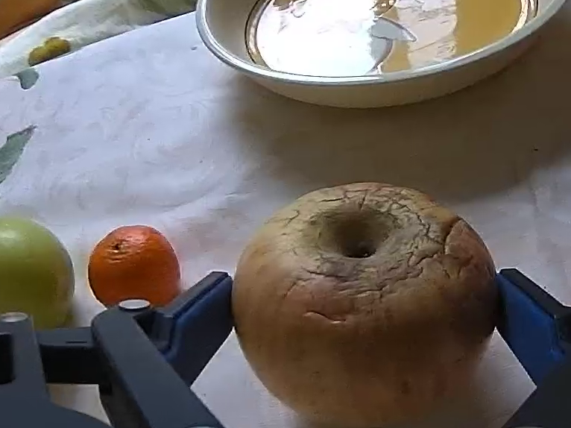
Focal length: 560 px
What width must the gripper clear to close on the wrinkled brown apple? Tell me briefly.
About 0.063 m across.

